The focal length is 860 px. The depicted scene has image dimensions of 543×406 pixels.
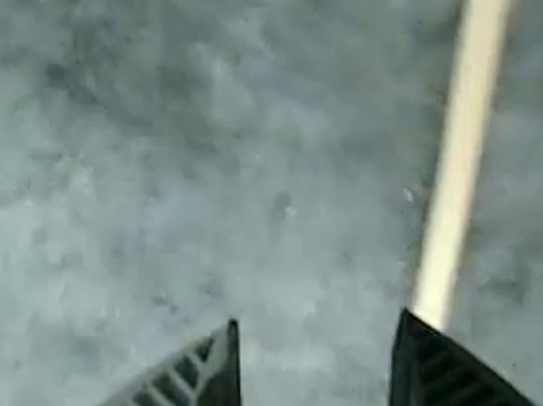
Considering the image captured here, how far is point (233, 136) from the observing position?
132 mm

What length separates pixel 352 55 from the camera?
0.413ft

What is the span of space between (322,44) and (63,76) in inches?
1.52

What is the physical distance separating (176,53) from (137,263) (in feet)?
0.124

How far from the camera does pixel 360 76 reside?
127 mm

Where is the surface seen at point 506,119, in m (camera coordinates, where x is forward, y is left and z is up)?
(0.130, -0.036, 0.013)

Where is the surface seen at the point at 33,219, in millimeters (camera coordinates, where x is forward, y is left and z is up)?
(141, 38, -3)

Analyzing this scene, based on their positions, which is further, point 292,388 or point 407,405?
point 292,388

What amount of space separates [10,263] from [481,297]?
8.0 centimetres

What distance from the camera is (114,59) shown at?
0.417 feet

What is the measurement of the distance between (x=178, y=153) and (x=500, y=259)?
5.6 cm

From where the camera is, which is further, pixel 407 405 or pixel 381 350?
pixel 381 350

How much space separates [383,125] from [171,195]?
0.035m

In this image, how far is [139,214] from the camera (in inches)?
5.48

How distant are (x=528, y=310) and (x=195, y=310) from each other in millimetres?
58

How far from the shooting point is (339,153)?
134 millimetres

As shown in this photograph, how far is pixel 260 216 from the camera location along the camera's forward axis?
139 mm

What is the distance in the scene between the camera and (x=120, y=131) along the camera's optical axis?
0.132 meters

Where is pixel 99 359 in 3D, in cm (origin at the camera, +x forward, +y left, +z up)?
(15.7, 3.1, -2.8)

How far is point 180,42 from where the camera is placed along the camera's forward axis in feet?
0.411
